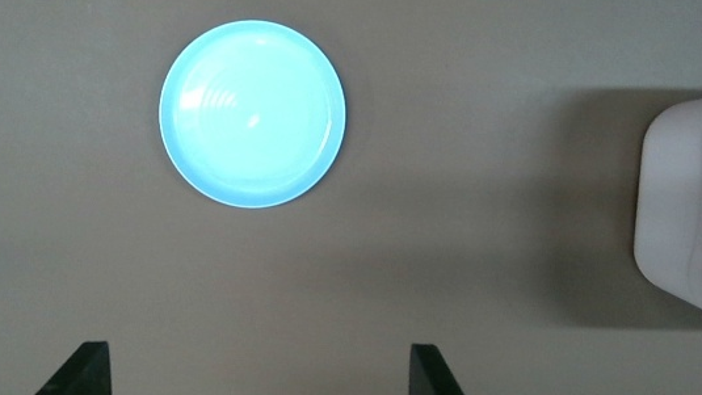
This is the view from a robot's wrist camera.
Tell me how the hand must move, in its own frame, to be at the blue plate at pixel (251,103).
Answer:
Left by 1.2 inches; up by 4.3 inches; forward by 14.2 inches.
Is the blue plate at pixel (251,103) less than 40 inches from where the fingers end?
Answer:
Yes.
